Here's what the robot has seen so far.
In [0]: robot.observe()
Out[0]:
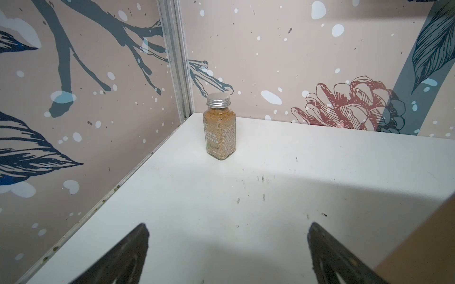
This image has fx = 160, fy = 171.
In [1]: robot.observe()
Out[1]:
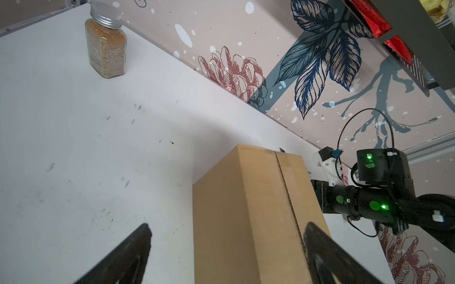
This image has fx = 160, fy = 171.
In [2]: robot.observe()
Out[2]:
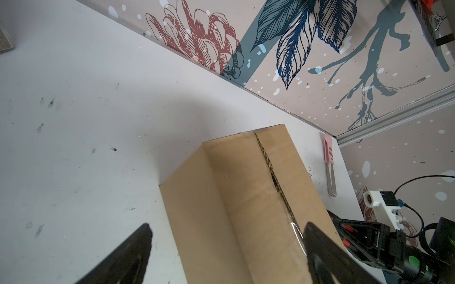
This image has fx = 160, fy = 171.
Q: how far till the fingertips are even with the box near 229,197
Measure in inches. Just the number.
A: 1.4
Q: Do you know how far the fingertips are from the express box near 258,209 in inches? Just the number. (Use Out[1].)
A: 3.8
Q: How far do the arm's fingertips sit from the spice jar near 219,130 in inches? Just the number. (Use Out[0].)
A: 8.1
